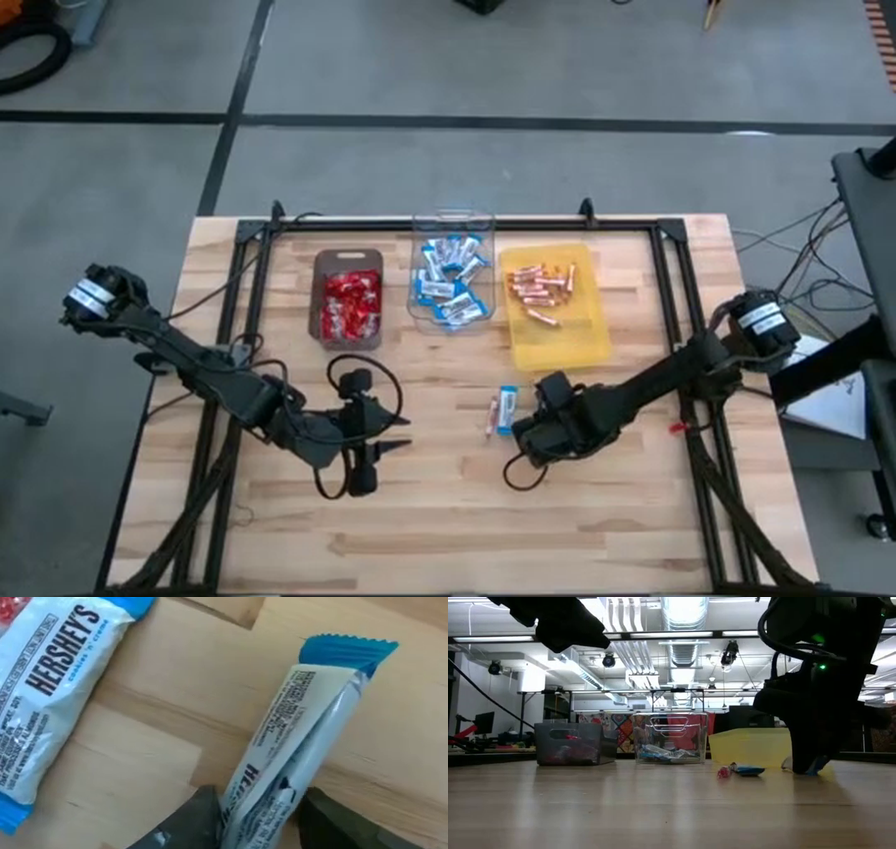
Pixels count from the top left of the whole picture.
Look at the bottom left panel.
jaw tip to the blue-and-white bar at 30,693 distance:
7.9 centimeters
